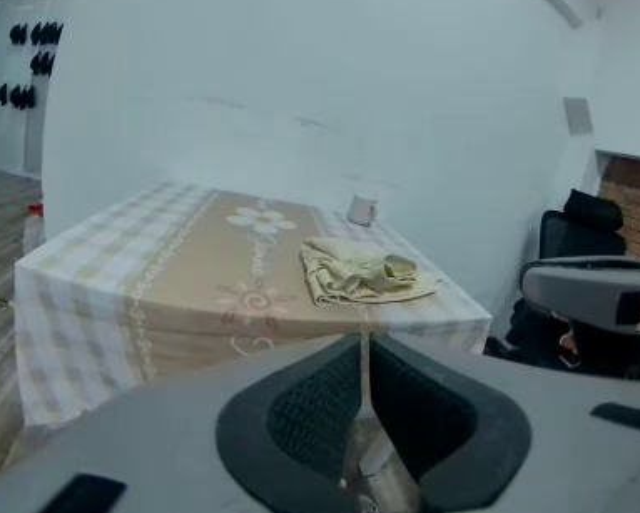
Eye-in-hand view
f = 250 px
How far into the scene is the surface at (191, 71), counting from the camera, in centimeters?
63.6 centimeters
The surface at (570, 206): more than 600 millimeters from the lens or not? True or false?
true
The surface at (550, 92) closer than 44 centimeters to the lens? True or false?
false
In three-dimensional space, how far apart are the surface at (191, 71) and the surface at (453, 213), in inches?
44.1 inches
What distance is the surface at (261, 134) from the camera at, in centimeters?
75.5 centimeters
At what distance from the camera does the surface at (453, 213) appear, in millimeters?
976 millimeters
